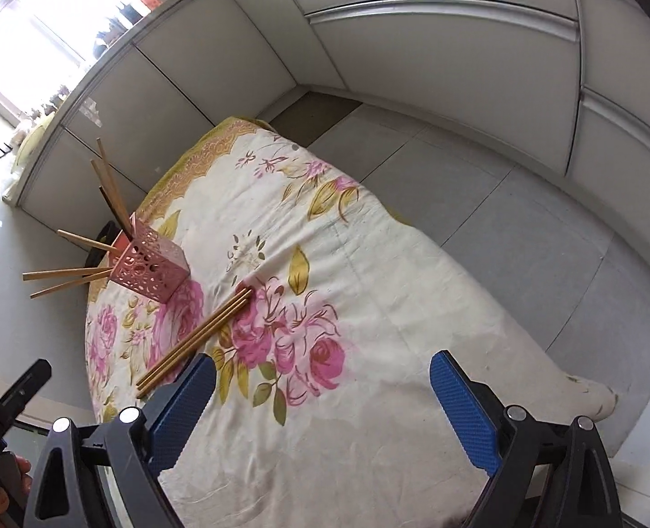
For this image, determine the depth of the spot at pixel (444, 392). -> 9.4 centimetres
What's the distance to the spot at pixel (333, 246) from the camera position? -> 25.1 centimetres
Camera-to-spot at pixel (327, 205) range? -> 27.8 centimetres
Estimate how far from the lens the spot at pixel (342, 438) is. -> 17.1 centimetres
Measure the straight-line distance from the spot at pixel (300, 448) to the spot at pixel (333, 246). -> 17.4 centimetres
